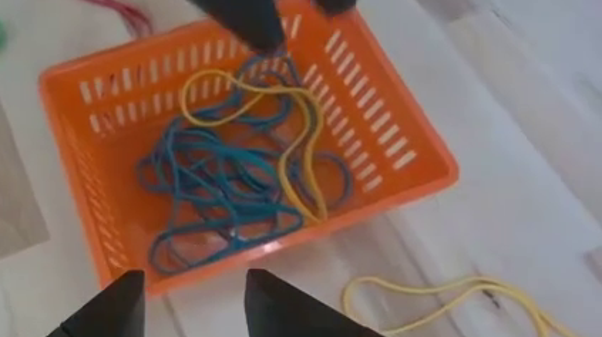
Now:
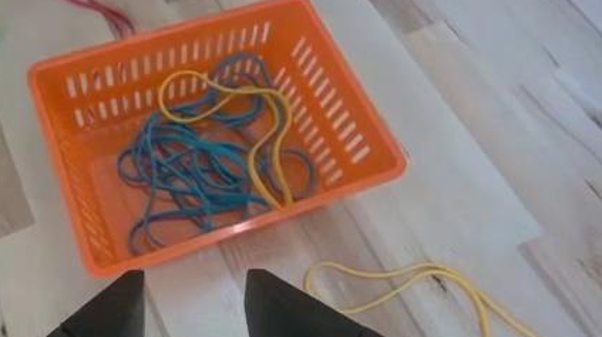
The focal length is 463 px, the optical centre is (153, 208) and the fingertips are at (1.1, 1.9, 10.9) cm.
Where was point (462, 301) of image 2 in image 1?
[518, 319]
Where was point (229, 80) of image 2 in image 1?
[256, 79]
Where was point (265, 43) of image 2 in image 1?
[294, 38]
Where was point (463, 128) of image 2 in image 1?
[515, 127]
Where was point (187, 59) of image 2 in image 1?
[210, 58]
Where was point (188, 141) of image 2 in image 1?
[212, 147]
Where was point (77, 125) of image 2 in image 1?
[93, 132]
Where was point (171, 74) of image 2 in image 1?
[193, 75]
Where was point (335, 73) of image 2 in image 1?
[374, 69]
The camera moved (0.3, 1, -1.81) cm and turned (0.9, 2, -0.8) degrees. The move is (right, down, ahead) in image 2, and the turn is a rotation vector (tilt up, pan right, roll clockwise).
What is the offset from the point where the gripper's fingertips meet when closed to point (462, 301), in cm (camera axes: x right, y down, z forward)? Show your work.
In image 1: (518, 319)
Lens distortion: small
Corrected for the turn = (518, 319) rotated by (-0.9, -2, 0.8) degrees = (492, 329)
Shift in x = 492 - 462 = 30 px
Pixels from centre = 492 - 153 = 339 px
Depth = (focal length × move right - pixels from centre × move ahead) / shift = (463 × 0.3 - 339 × (-1.81)) / 30 = (138.9 - (-613.59)) / 30 = 752.49 / 30 = 25.1 cm
Right of the camera ≈ 17.0 cm
Down from the camera ≈ 5.2 cm
Offset = (right, down, depth) - fingertips = (17.0, 5.2, 25.1) - (1.1, 1.9, 10.9) = (15.9, 3.3, 14.2) cm
Would closing now pinch that exact spot? no
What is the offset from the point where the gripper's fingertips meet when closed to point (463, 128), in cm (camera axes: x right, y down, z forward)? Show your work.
In image 1: (515, 127)
Lens distortion: small
Corrected for the turn = (515, 127) rotated by (-0.9, -2, 0.8) degrees = (490, 141)
Shift in x = 490 - 463 = 27 px
Pixels from centre = 490 - 153 = 337 px
Depth = (focal length × move right - pixels from centre × move ahead) / shift = (463 × 0.3 - 337 × (-1.81)) / 27 = (138.9 - (-609.97)) / 27 = 748.87 / 27 = 27.7 cm
Right of the camera ≈ 18.8 cm
Down from the camera ≈ -4.8 cm
Offset = (right, down, depth) - fingertips = (18.8, -4.8, 27.7) - (1.1, 1.9, 10.9) = (17.7, -6.7, 16.8) cm
Would closing now pinch that exact spot? no
